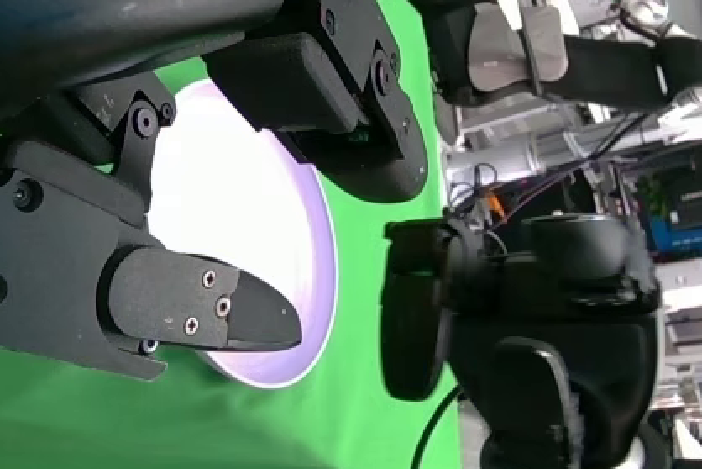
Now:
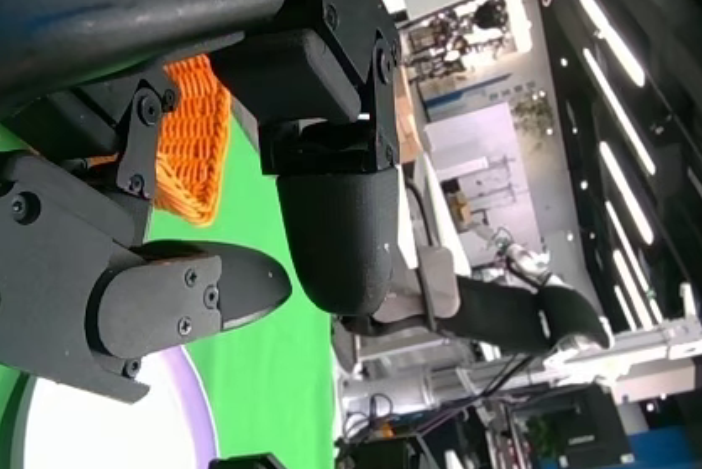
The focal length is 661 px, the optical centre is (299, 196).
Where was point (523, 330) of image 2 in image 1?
[637, 87]
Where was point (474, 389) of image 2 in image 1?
[582, 152]
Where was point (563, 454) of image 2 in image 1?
[674, 210]
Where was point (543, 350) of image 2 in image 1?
[658, 107]
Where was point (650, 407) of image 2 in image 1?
out of view
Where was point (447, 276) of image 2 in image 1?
[554, 37]
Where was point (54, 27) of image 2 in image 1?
on the gripper
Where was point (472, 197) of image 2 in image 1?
out of view
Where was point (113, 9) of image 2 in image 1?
on the gripper
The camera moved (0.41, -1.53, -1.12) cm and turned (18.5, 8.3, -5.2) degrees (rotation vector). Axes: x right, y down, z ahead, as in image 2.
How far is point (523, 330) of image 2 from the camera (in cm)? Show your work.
Match in image 1: (637, 87)
Lens distortion: small
With the camera's turn undone = (637, 87) rotated by (-18.5, -8.3, 5.2) degrees = (523, 328)
Parallax in y = 328 - 330 = -2 px, too small to triangulate
Depth by eye ≈ 214.7 cm
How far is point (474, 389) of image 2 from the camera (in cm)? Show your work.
Match in image 1: (582, 152)
Lens distortion: small
With the camera's turn undone = (582, 152) rotated by (-18.5, -8.3, 5.2) degrees = (475, 388)
Parallax in x = 475 - 474 = 1 px, too small to triangulate
Depth by eye ≈ 263.9 cm
